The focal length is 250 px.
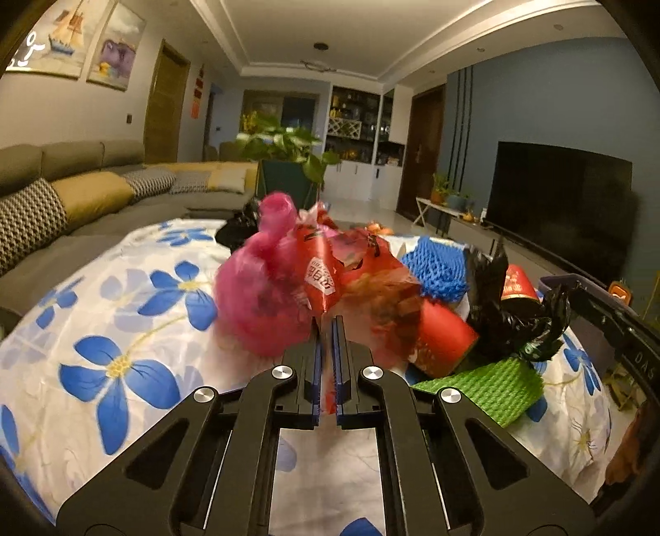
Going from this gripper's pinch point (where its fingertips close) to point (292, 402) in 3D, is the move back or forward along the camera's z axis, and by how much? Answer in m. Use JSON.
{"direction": "back", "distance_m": 0.060}

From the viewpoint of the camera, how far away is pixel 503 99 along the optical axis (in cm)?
172.8

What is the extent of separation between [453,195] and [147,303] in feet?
9.409

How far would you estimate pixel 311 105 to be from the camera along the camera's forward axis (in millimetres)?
4294

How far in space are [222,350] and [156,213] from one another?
4.390ft

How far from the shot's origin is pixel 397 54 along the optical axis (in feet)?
8.938

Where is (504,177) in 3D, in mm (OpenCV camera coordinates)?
(1606, -779, 1781)

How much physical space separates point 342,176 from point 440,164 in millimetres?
2158

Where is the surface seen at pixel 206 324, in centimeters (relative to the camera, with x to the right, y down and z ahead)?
(-10.9, 5.5, 20.2)

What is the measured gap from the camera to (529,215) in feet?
5.046

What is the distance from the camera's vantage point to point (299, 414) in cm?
6.6

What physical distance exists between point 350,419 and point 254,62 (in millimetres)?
5289

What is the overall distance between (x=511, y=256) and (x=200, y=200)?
2.280 meters

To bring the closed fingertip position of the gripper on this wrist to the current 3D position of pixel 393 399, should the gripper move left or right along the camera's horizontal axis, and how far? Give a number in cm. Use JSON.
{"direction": "right", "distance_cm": 2.0}

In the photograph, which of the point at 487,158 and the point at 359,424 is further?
the point at 487,158

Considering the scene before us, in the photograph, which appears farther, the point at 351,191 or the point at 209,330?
the point at 351,191

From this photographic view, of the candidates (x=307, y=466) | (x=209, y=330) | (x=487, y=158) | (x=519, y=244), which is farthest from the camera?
(x=487, y=158)

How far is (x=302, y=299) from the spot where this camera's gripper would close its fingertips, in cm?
2.1

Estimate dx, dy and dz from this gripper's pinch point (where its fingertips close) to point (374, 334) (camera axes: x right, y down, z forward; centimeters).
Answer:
(2.6, 0.4, 0.1)

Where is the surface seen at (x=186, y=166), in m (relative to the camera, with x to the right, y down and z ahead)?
(-1.338, -0.913, 1.980)

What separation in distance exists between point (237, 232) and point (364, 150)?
4990mm

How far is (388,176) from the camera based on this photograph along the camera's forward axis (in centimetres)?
441.6

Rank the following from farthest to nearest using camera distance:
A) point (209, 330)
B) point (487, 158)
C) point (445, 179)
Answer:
point (445, 179)
point (487, 158)
point (209, 330)

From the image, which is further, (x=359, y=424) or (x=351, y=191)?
(x=351, y=191)

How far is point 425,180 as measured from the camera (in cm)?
352.8

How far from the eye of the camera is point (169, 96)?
2170 millimetres

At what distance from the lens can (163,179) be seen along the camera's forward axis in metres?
1.678
